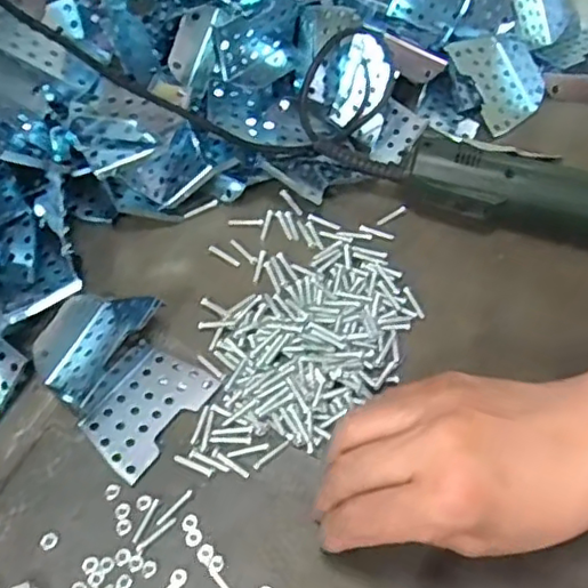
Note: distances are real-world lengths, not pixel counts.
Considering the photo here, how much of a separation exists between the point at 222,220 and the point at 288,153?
0.061 meters

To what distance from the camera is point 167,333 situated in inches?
15.74

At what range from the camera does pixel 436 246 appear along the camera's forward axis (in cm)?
44.1

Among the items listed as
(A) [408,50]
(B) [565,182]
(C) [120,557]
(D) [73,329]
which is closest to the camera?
(C) [120,557]

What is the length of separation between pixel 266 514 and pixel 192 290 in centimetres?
14.1

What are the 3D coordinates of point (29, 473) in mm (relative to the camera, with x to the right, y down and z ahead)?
(-137, 93, 353)

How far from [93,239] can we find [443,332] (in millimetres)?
224

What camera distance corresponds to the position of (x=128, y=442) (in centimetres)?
35.7

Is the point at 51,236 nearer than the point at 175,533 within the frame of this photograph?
No

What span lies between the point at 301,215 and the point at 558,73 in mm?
235

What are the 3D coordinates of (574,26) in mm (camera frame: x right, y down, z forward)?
(222, -211, 542)

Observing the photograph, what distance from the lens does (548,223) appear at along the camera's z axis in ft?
1.444

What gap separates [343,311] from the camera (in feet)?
1.324

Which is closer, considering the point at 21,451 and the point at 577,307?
the point at 21,451

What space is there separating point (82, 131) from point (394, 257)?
0.203 meters

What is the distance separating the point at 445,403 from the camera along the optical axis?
0.290m

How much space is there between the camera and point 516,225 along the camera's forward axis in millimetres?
448

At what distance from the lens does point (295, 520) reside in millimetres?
346

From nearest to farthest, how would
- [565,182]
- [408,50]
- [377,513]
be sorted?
1. [377,513]
2. [565,182]
3. [408,50]

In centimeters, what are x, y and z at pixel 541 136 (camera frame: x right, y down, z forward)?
(17.7, -11.3, 49.1)

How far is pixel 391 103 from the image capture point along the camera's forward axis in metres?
0.493

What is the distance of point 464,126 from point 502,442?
289 mm
